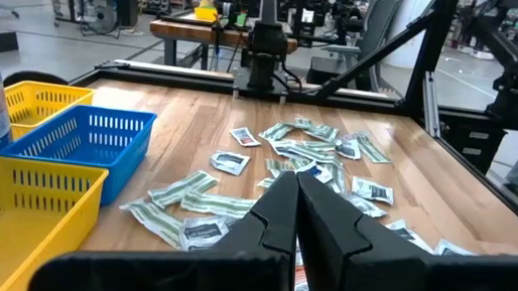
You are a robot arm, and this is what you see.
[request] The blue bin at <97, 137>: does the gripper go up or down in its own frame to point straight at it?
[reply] down
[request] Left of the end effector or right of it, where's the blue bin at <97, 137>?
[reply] left
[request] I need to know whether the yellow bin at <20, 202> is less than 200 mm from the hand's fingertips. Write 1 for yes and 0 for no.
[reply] 0
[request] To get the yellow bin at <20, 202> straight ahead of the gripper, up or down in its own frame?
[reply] down
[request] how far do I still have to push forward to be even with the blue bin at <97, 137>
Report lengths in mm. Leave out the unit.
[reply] 330
